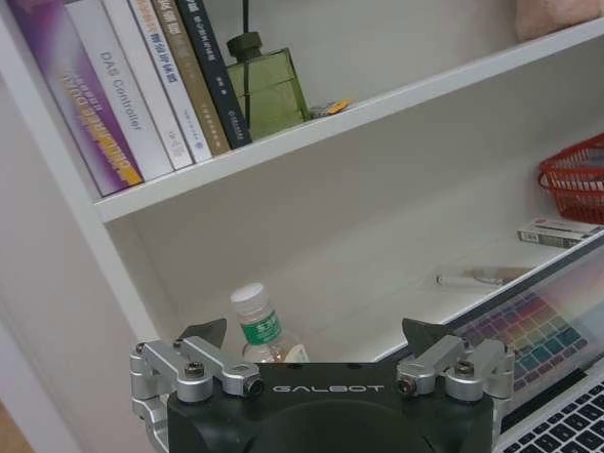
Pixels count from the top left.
Of point (145, 304) and point (330, 303), which sits deeper in the scene?
[A] point (330, 303)
[B] point (145, 304)
Answer: A
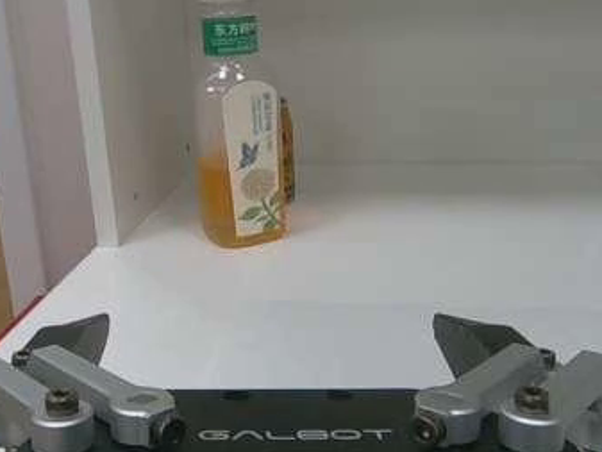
Of point (451, 41) and point (529, 445), which sits deeper in the scene?
[A] point (529, 445)
[B] point (451, 41)
Answer: B
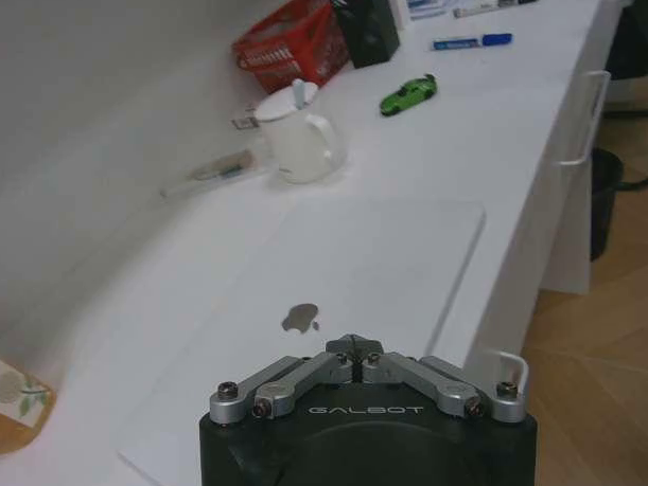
Of point (480, 198) and point (198, 93), which sits deeper in the scene?
[A] point (480, 198)
[B] point (198, 93)
Answer: B
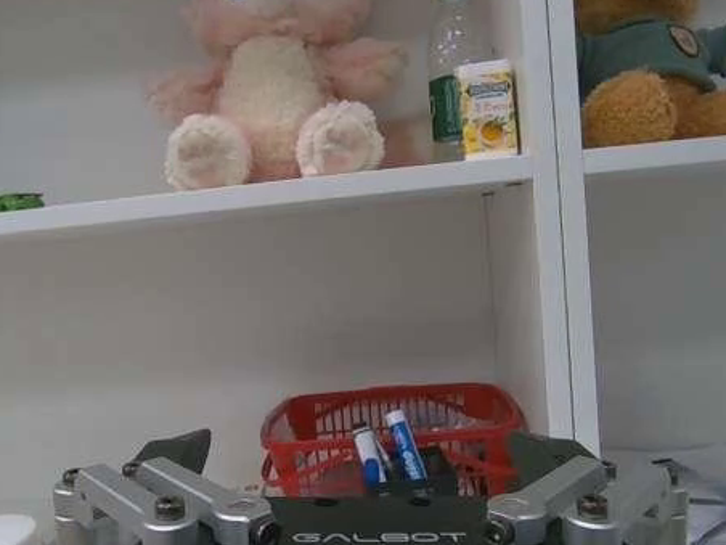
Of point (456, 21) and point (439, 385), which sits deeper in the scene?
[A] point (456, 21)
[B] point (439, 385)
Answer: B
